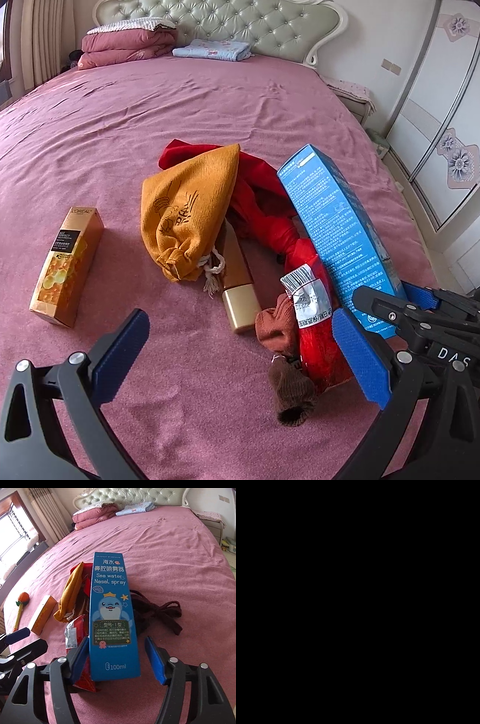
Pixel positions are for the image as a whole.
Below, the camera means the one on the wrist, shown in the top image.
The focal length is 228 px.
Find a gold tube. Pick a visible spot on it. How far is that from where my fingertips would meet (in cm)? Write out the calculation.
Where the fingertips would meet: at (240, 306), depth ≈ 13.1 cm
Gold tube: at (238, 284), depth ≈ 19.3 cm
Ahead = object depth − fingertip depth = 19.3 − 13.1 = 6.2 cm
Right of the fingertips ≈ -0.2 cm
Down from the fingertips ≈ -0.3 cm
Straight-line distance = √(ahead² + right² + down²) = √(6.2² + (-0.2)² + (-0.3)²) = 6.2 cm
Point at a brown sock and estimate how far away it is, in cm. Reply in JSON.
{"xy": [287, 391], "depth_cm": 11.6}
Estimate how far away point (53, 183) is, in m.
0.262
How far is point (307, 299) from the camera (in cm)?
14.6
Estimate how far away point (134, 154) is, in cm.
32.3
